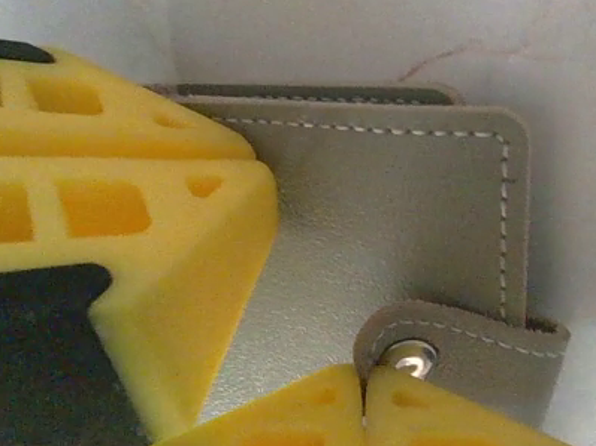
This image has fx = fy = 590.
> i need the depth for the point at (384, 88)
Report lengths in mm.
94
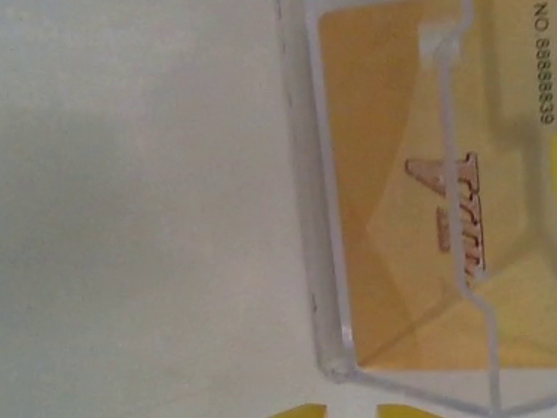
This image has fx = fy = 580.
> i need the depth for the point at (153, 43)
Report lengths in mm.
129
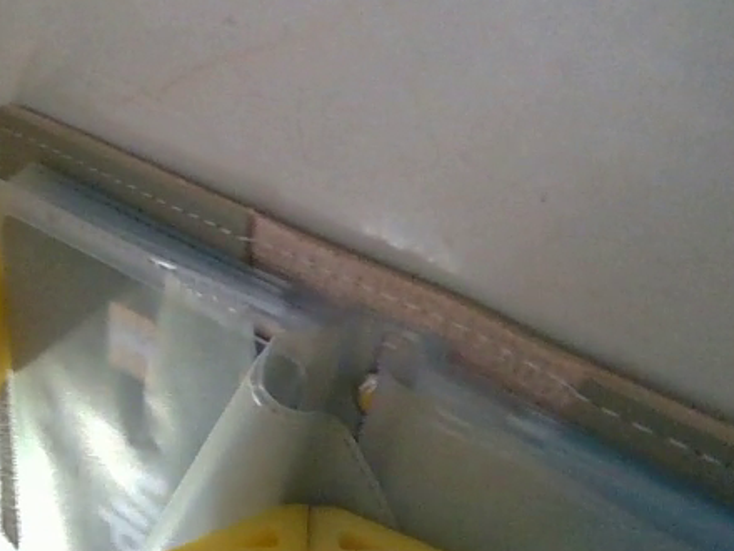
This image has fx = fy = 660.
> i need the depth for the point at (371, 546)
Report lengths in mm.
77
